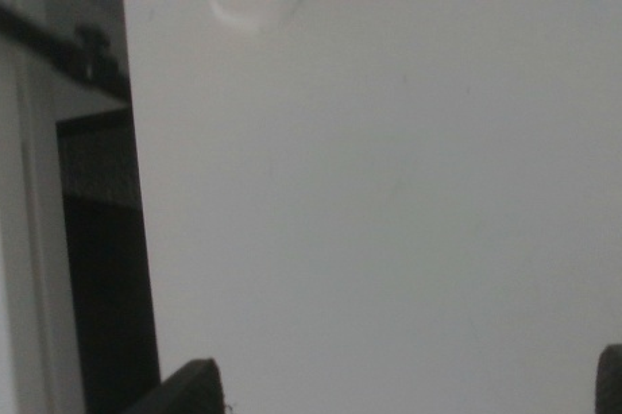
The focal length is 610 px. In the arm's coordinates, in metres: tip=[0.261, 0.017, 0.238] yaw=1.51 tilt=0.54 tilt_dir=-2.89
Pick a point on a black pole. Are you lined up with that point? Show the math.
Black pole: pixel (85, 61)
Where the gripper would land: (483, 343)
Offset right in the picture ≈ -0.274 m
Offset up in the picture ≈ 0.209 m
Picture right, in the arm's axes = (cos(yaw), sin(yaw)) = (cos(1.51), sin(1.51)) = (0.061, 0.998)
Picture up, in the arm's axes = (-sin(yaw), cos(yaw)) = (-0.998, 0.061)
Move = offset right * picture right + offset up * picture up = -0.274 * (0.061, 0.998) + 0.209 * (-0.998, 0.061) = (-0.225, -0.261) m
New position = tip + move = (0.261, 0.017) + (-0.225, -0.261) = (0.036, -0.244) m
Distance to move = sqrt((-0.225)^2 + (-0.261)^2) = 0.345 m
Lined up (within 0.02 m)? 0.345 >= 0.02, so no
